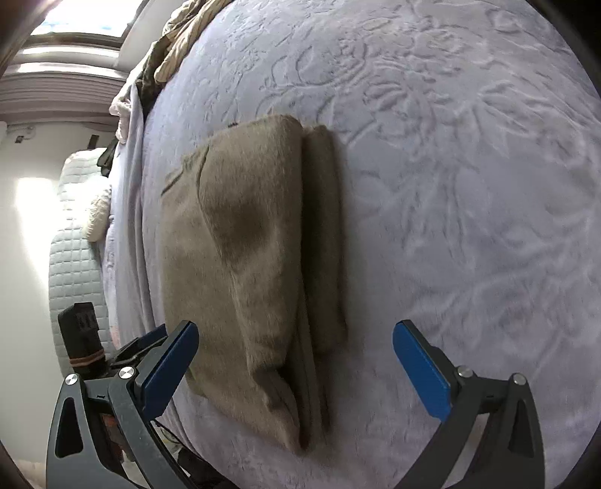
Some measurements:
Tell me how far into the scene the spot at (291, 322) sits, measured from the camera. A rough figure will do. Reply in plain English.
Somewhere near 14 cm.
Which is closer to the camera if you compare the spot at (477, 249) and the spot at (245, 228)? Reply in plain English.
The spot at (477, 249), I think.
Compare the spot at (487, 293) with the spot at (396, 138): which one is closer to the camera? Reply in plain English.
The spot at (487, 293) sits closer.
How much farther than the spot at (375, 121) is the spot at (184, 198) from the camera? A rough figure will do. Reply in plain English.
Just about 11 cm.
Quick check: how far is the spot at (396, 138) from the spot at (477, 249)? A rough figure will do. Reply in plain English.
That's roughly 8 cm.
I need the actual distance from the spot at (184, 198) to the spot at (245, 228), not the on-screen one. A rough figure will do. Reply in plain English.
roughly 13 cm
